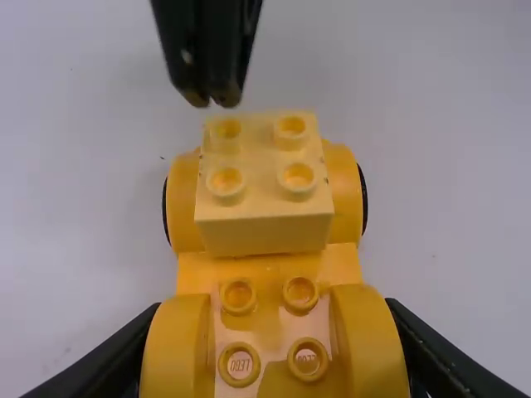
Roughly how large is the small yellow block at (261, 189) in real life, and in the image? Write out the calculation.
True size ~ 3.7 cm
Endpoints: (257, 114), (266, 253)
Size in pixels = sqrt((266 - 257)**2 + (253 - 114)**2) = 139 px
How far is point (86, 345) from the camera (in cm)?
10.2
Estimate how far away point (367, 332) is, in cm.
7.0
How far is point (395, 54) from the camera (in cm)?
17.1
